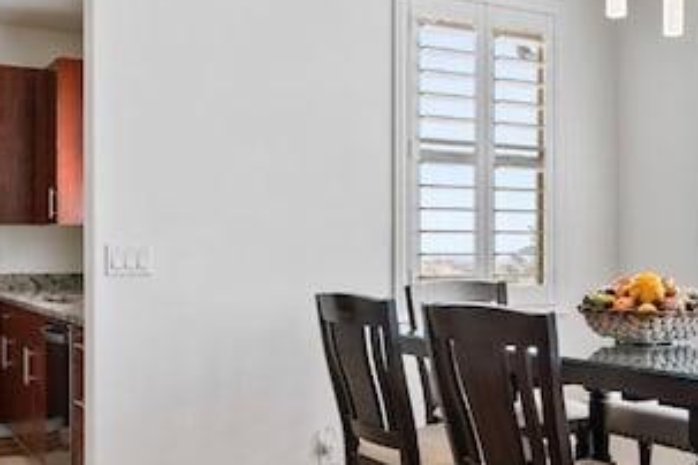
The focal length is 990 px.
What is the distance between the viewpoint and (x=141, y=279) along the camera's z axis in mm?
3702

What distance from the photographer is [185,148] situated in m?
3.78

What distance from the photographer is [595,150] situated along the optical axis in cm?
465

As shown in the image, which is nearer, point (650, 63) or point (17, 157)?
point (650, 63)

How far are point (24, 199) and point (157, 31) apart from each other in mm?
3236

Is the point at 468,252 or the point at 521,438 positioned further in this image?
the point at 468,252

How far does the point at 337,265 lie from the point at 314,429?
2.17 ft

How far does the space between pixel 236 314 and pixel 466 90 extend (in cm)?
141

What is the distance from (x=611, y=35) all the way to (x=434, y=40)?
3.37 ft

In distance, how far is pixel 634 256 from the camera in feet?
15.1

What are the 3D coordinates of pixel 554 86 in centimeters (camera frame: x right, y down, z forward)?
(96, -69, 454)

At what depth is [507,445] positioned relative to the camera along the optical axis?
207cm

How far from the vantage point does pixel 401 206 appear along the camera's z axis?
4176mm

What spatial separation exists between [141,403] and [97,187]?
79cm

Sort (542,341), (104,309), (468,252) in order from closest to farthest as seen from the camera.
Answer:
1. (542,341)
2. (104,309)
3. (468,252)

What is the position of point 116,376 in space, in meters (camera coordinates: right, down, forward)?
(-0.81, 0.51, 3.66)

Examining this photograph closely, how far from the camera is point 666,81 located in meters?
4.42

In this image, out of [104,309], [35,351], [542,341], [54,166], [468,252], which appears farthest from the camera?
[54,166]

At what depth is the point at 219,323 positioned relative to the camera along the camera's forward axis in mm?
3842

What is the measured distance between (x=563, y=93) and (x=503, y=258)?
2.80 feet

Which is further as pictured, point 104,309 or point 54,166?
point 54,166

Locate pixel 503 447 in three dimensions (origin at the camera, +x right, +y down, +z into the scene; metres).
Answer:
(0.33, 0.46, 2.09)

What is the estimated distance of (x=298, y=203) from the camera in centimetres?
398
